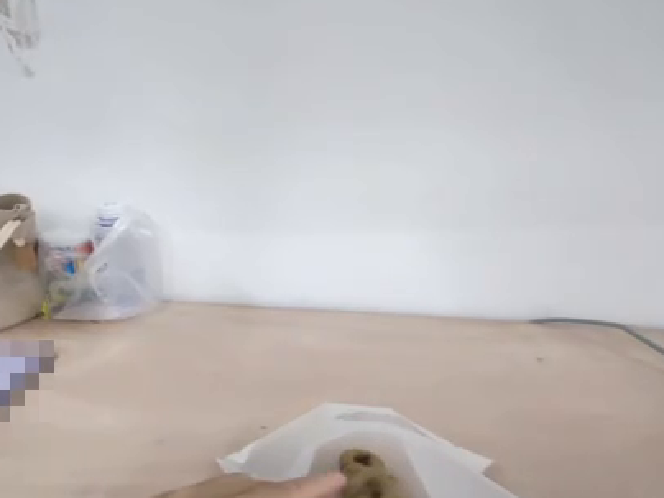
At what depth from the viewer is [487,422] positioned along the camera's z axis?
461 mm

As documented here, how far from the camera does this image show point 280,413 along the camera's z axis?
435 millimetres

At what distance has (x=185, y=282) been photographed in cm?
64.4

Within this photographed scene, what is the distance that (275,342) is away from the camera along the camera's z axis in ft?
1.813

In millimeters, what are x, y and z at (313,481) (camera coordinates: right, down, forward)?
(-10, 137, 229)

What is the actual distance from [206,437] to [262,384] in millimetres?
90

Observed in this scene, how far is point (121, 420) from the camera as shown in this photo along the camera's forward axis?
1.311ft

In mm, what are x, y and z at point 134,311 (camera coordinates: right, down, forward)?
(-234, 99, 579)

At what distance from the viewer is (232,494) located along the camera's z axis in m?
0.206

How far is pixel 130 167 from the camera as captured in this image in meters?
0.581

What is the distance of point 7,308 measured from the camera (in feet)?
1.790

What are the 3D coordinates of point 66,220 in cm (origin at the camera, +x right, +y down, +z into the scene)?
(-32.6, -4.5, 59.1)

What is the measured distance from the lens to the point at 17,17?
51.7cm
